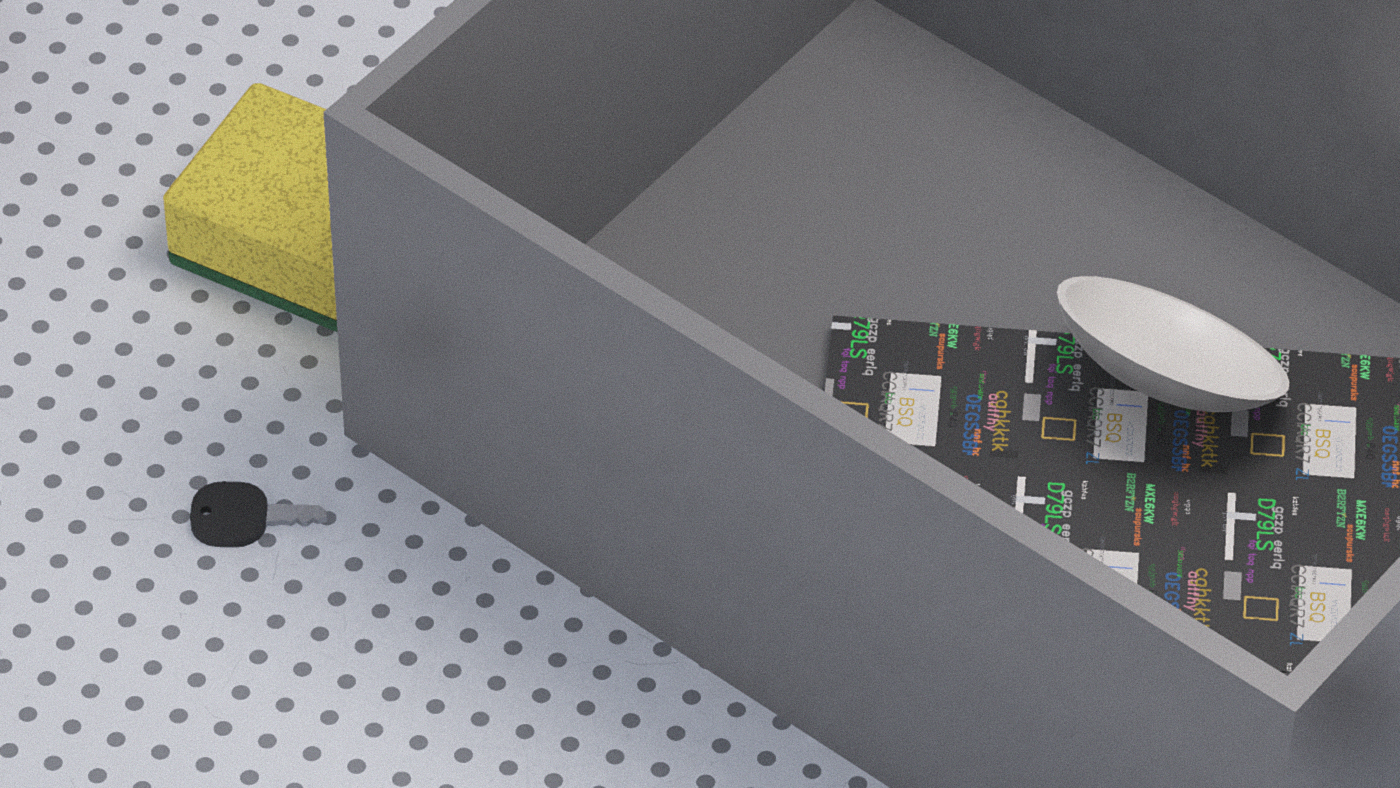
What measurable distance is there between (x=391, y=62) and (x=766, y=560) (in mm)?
212

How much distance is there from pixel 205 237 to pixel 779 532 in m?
0.296

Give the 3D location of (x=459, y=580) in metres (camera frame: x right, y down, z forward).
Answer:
(-0.085, 0.066, 2.024)

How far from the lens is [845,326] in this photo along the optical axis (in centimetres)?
208.6

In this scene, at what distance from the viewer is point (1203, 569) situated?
201.4 cm

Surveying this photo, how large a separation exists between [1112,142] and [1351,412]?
16.1 centimetres

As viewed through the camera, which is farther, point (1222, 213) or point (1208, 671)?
point (1222, 213)

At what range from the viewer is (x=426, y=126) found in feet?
6.494

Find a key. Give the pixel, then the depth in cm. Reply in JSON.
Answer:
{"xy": [243, 514], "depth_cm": 203.8}

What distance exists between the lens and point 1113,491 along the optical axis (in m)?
2.037

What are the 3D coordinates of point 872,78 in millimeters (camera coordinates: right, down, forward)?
(65, -120, 2178)

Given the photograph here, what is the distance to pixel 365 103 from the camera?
1.940 meters

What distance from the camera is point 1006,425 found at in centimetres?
205.6

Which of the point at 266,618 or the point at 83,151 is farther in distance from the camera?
the point at 83,151

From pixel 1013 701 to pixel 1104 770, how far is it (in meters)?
0.038

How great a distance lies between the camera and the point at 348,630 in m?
2.010

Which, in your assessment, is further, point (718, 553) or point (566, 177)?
point (566, 177)

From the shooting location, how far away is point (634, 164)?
2123 millimetres
